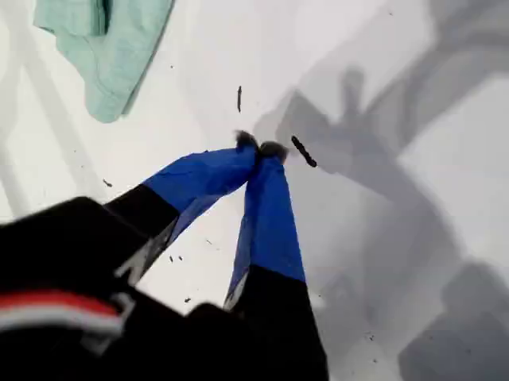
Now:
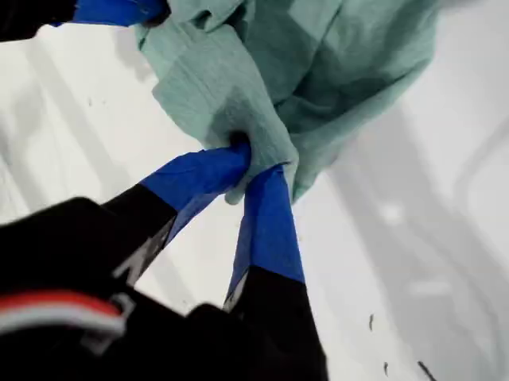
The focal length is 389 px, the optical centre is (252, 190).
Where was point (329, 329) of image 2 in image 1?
[184, 138]
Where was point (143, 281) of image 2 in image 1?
[41, 141]
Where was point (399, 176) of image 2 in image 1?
out of view
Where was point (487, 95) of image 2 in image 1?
out of view
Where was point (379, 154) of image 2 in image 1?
out of view
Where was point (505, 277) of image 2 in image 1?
out of view
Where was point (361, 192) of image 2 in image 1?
out of view
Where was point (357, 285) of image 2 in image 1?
[205, 49]
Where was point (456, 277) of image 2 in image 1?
out of view
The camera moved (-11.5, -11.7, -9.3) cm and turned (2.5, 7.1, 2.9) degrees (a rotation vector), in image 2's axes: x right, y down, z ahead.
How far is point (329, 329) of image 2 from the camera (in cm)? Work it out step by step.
Same point in image 1: (184, 138)
Lens distortion: small
Corrected for the turn = (184, 138) rotated by (-2.5, -7.1, -2.9) degrees = (131, 159)
Disparity in x = 131 - 329 = -198 px
Pixels from centre = 131 - 252 = -121 px
Depth = (focal length * move right - pixels from centre * move ahead) / disparity = (389 * (-11.5) - (-121) * (-9.3)) / (-198) = (-4473.5 - 1125.3) / (-198) = -5598.8 / (-198) = 28.3 cm
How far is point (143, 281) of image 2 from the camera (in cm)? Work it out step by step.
Same point in image 1: (41, 141)
Lens distortion: small
Corrected for the turn = (41, 141) rotated by (-2.5, -7.1, -2.9) degrees = (-27, 168)
Disparity in x = -27 - 143 = -170 px
Pixels from centre = -27 - 252 = -279 px
Depth = (focal length * move right - pixels from centre * move ahead) / disparity = (389 * (-11.5) - (-279) * (-9.3)) / (-170) = (-4473.5 - 2594.7) / (-170) = -7068.2 / (-170) = 41.6 cm
